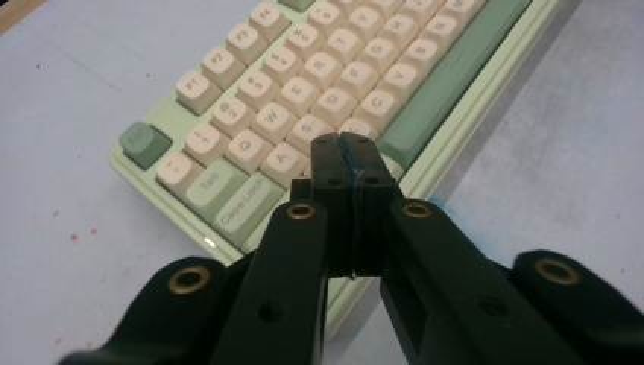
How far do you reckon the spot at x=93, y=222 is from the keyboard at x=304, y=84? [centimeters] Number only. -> 14.4
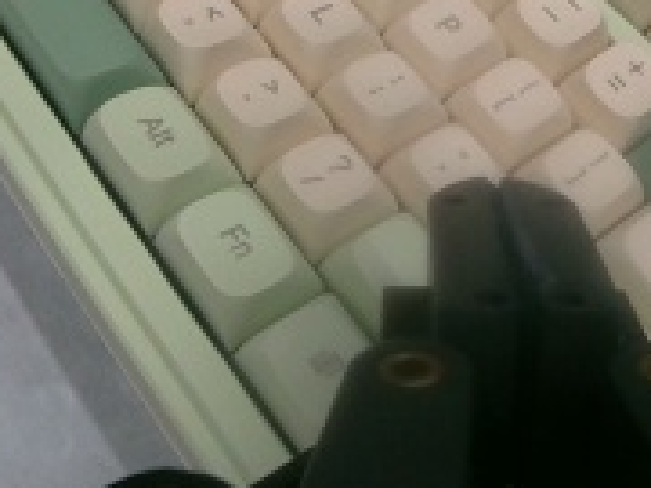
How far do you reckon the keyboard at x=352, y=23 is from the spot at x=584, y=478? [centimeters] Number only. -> 9.4
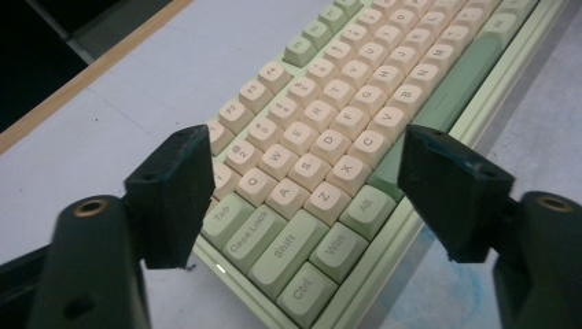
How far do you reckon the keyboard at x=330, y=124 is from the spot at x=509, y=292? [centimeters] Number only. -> 12.3
